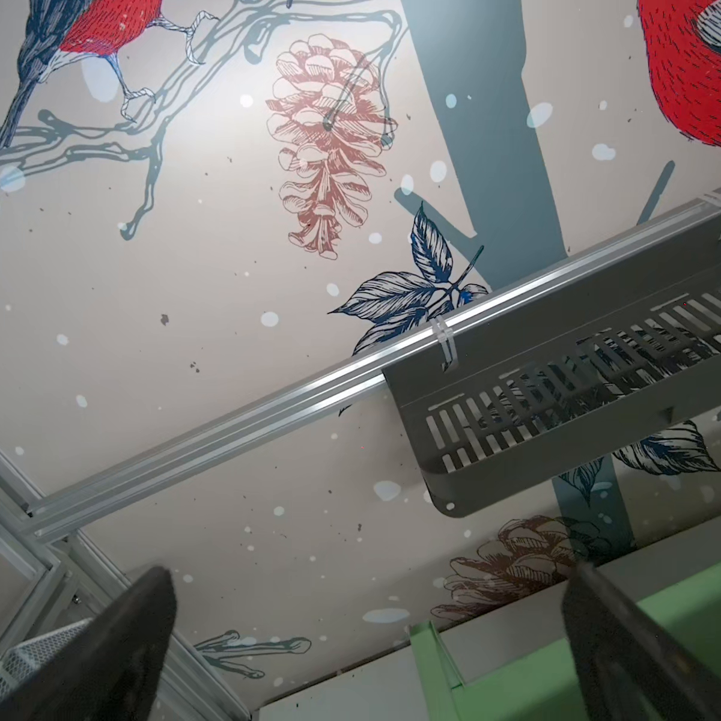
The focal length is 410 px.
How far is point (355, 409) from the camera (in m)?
0.463
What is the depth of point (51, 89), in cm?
32.2
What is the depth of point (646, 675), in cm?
6.8
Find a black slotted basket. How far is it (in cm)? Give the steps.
Location: (707, 316)
Endpoints: (639, 252), (707, 409)
Apparent size = sqrt((707 - 639)^2 + (409 - 252)^2) = 171 px
True size: about 14.3 cm
Depth = focal length * true size / apparent size = 410 * 14.3 / 171 = 34.3 cm
